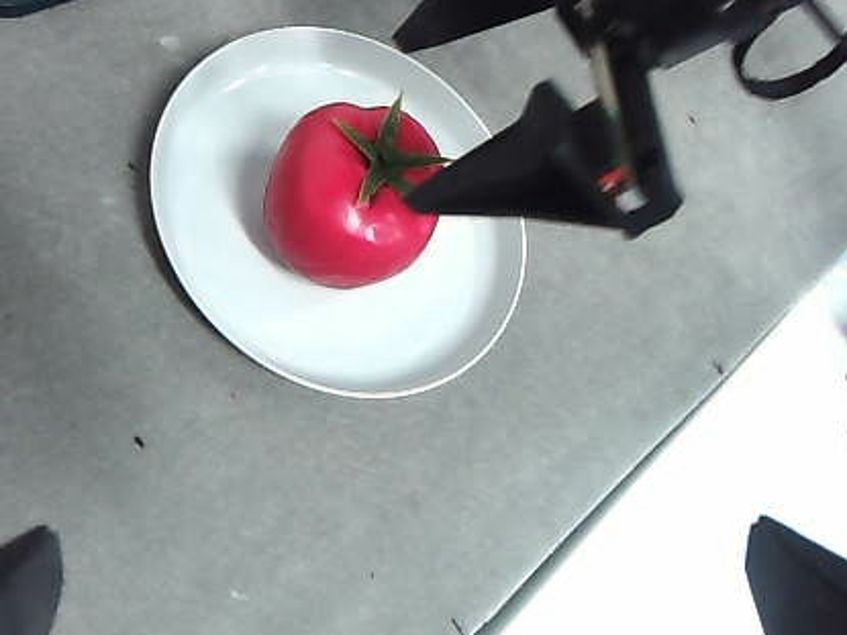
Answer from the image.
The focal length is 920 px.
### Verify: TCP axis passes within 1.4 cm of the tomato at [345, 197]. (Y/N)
N

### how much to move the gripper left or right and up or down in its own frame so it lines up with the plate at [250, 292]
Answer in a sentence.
To center the plate at [250, 292] on the tool axis, the gripper moves 7 cm left and 6 cm down.

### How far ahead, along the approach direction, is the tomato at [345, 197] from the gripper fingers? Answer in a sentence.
The axial distance from the jaws to the tomato at [345, 197] is 27 cm.

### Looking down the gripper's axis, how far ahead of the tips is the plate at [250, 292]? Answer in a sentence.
The remaining forward travel before the fingers are even with the plate at [250, 292] is 29 cm.

